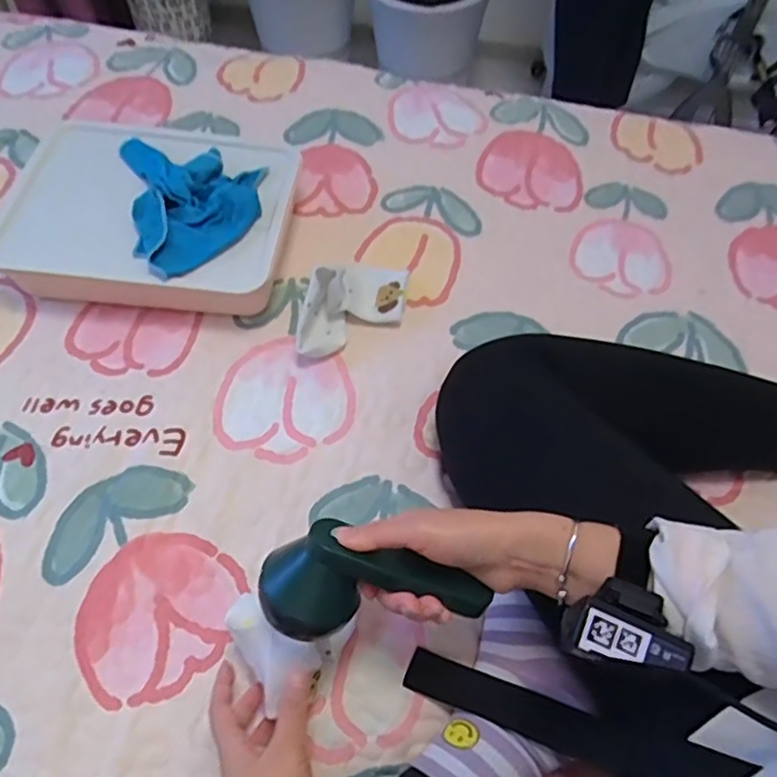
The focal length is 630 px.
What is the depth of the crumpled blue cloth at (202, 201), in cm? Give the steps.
Endpoints: (131, 210), (261, 210)
Actual size ~ 14.3 cm
Size in the image = 261 - 131 = 130 px
Distance from the camera = focal length * actual size / size in the image = 630 * 14.3 / 130 = 69.3 cm
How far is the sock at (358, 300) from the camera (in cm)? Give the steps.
Endpoints: (299, 312), (403, 312)
Actual size ~ 11.3 cm
Size in the image = 403 - 299 = 104 px
Distance from the camera = focal length * actual size / size in the image = 630 * 11.3 / 104 = 68.5 cm
